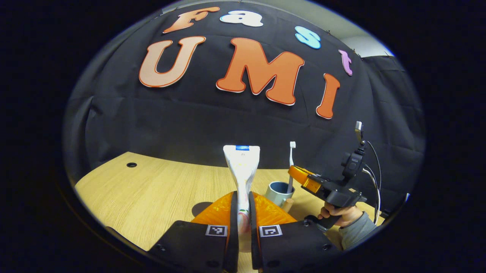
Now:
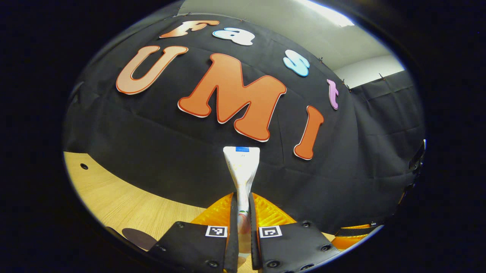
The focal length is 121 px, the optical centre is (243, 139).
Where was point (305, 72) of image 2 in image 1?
[317, 45]
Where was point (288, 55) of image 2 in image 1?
[299, 31]
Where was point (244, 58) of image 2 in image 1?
[260, 38]
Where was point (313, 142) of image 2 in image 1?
[332, 103]
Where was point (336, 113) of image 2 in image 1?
[351, 78]
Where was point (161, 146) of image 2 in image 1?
[210, 121]
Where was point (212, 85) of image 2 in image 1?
[241, 65]
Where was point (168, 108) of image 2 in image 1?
[207, 90]
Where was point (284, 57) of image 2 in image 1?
[296, 33]
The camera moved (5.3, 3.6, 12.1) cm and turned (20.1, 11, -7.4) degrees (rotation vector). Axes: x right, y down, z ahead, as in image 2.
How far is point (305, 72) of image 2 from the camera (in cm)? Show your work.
In image 1: (317, 45)
Lens distortion: too large to triangulate
Depth ≈ 58.9 cm
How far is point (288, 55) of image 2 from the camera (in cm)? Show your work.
In image 1: (299, 31)
Lens distortion: too large to triangulate
Depth ≈ 54.0 cm
